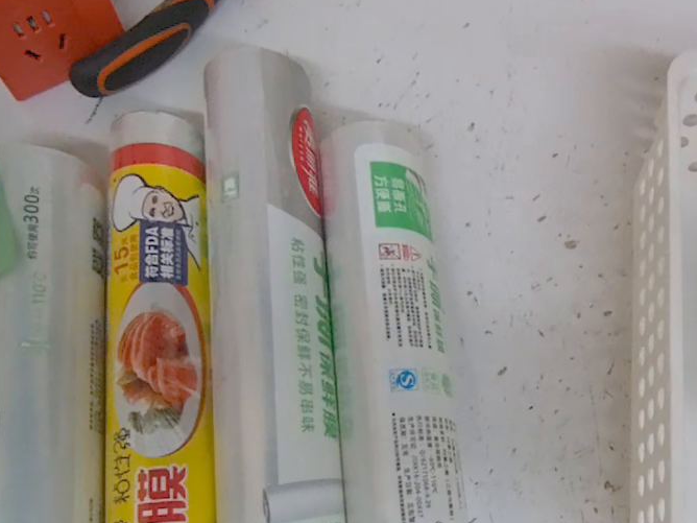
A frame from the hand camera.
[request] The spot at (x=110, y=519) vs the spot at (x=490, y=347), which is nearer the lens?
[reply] the spot at (x=110, y=519)
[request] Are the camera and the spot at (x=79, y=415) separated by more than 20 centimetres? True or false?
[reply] true
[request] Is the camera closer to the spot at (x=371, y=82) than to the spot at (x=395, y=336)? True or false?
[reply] false
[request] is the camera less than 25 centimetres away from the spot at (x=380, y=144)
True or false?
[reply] false
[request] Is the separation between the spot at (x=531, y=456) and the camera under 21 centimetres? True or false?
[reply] false
